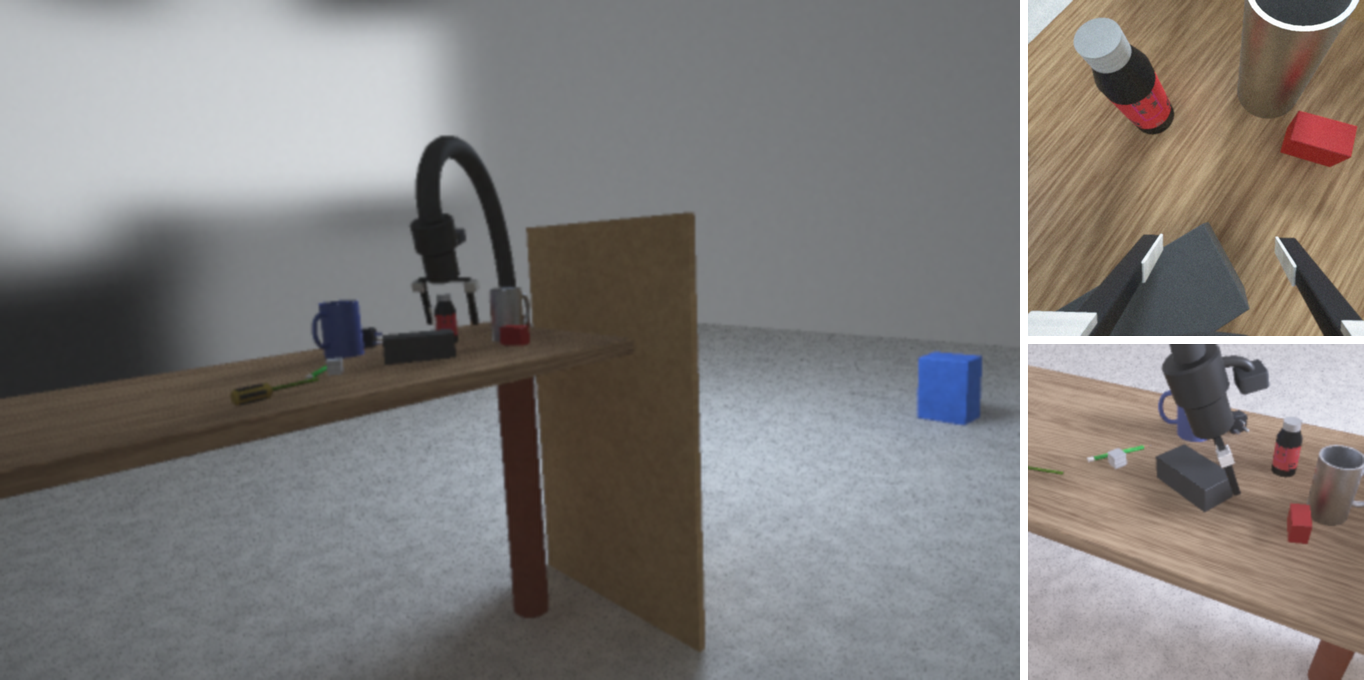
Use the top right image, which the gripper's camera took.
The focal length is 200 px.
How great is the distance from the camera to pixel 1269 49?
125 mm

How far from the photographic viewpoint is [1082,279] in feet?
0.645

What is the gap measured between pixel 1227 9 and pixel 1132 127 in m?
0.187

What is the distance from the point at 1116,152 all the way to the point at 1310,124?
0.625 ft

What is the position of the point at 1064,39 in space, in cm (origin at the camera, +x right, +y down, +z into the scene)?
(-16.1, -16.0, 26.9)

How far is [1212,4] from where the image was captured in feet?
0.820

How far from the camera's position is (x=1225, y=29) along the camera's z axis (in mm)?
239

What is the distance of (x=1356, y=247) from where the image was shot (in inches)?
6.50

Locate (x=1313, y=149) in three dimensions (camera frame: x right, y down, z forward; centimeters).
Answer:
(10.0, -1.6, 16.2)

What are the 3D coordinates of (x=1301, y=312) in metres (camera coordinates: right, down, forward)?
(0.089, 0.121, 0.161)

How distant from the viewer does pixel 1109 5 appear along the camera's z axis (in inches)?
10.72

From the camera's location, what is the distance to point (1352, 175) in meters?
0.179

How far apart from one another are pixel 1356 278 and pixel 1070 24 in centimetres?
42.0

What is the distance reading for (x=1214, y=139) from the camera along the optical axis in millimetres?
209

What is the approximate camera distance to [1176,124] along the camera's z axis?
219 mm
